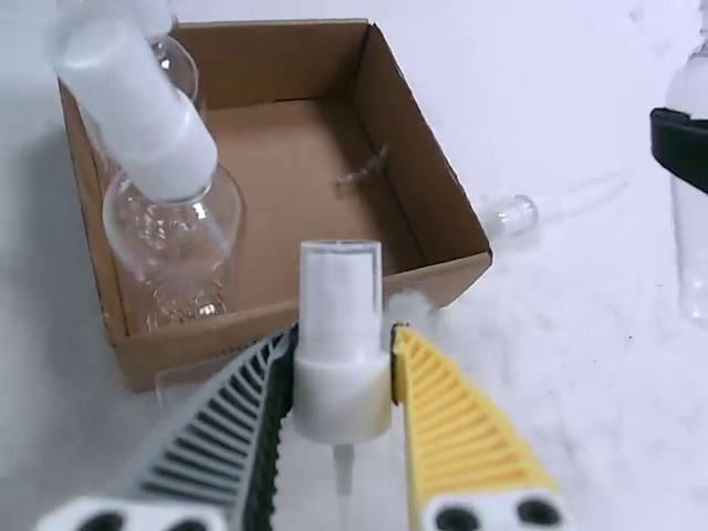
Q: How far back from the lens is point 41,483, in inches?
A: 7.3 inches or so.
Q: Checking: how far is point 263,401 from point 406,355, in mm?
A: Estimated: 36 millimetres.
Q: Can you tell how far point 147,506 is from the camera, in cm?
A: Approximately 7.5 centimetres.
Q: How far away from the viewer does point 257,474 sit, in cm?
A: About 8.7 centimetres.
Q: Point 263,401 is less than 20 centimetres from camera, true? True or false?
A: True
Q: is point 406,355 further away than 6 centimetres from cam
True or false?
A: True
